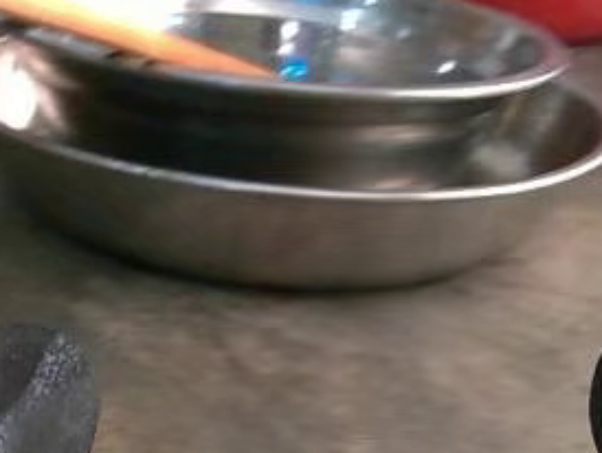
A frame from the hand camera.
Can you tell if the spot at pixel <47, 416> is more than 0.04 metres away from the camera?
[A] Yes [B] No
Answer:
A
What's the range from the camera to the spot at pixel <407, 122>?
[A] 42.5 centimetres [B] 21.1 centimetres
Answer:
B
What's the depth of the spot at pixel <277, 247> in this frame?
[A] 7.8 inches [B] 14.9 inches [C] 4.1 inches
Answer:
A
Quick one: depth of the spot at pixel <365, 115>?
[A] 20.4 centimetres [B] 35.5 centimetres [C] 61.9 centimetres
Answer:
A
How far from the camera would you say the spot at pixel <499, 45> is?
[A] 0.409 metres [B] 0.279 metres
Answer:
B
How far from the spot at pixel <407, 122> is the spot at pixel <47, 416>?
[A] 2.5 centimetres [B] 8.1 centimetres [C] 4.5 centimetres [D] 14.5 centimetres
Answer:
D
